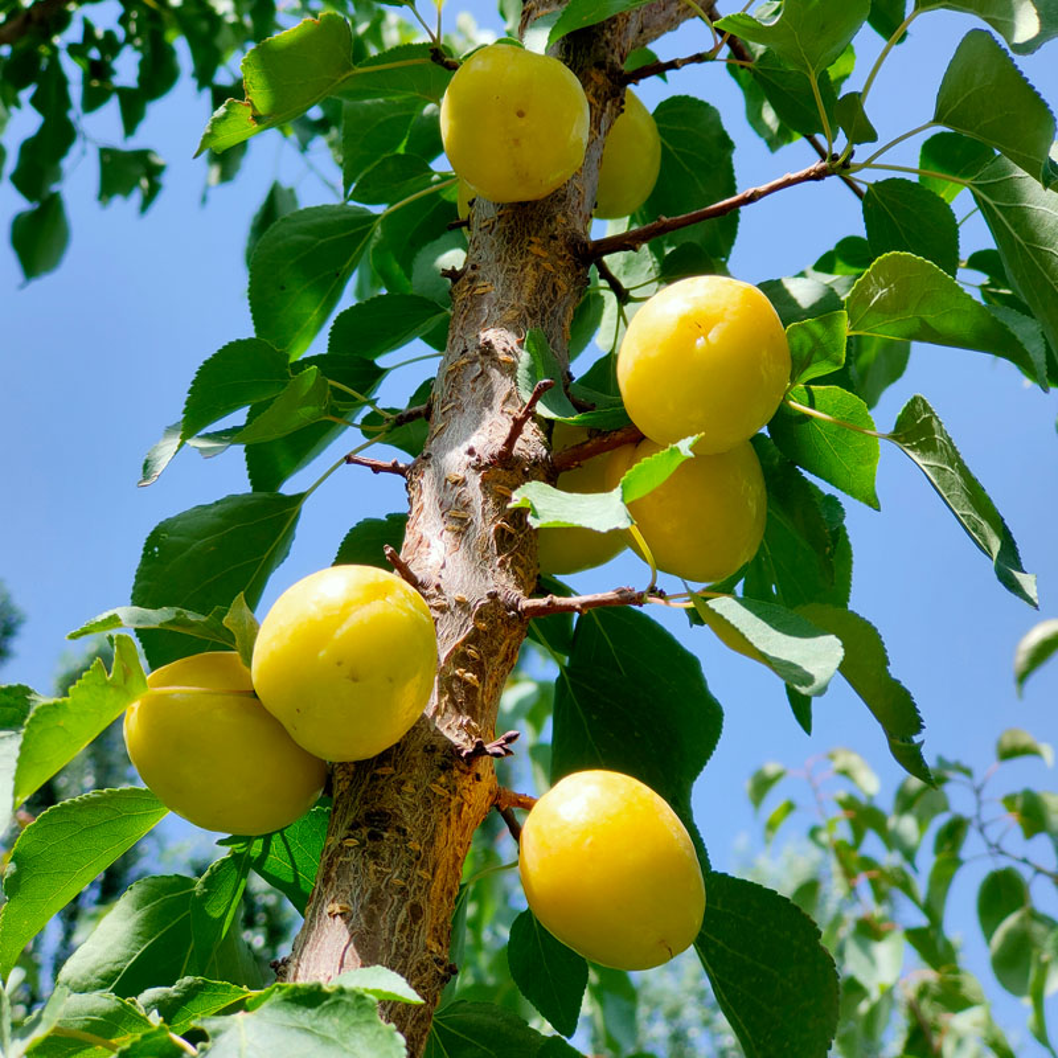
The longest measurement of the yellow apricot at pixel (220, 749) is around 0.04 metres.
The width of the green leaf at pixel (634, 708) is 0.05 metres.
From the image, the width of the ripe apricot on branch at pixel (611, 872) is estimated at 0.04 metres.
